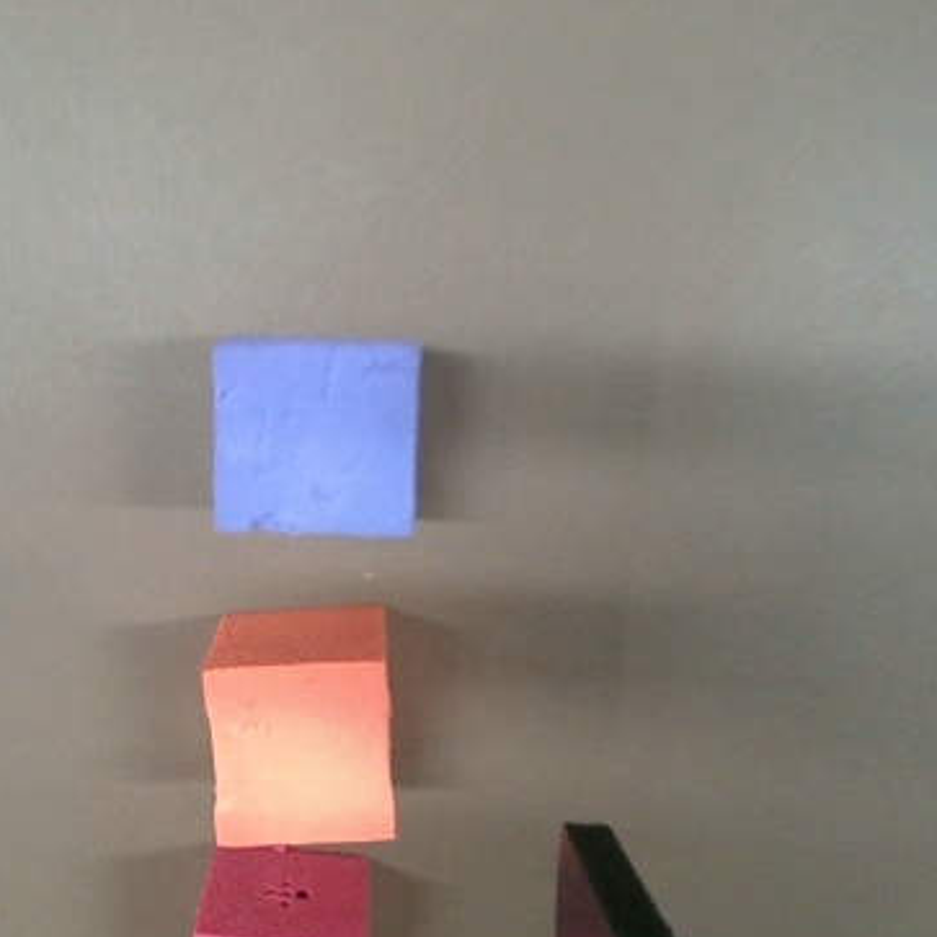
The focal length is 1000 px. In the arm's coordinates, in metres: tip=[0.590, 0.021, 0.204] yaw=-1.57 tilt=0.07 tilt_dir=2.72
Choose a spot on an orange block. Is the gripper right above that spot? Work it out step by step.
Orange block: pixel (295, 677)
Going straight down, the gripper lands at: (316, 584)
Error right in the image: about -0.005 m
Error up in the image: about -0.018 m
Image right, in the arm's axes = (cos(yaw), sin(yaw)) = (cos(-1.57), sin(-1.57)) = (0.001, -1.000)
Image up, in the arm's axes = (-sin(yaw), cos(yaw)) = (1.000, 0.001)
Move = error right * image right + error up * image up = -0.005 * (0.001, -1.000) + (-0.018) * (1.000, 0.001) = (-0.018, 0.005) m
Target = tip + move = (0.590, 0.021) + (-0.018, 0.005) = (0.572, 0.026) m
Distance to move = sqrt((-0.018)^2 + 0.005^2) = 0.019 m
Lined up (within 0.02 m)? 0.019 < 0.02, so yes
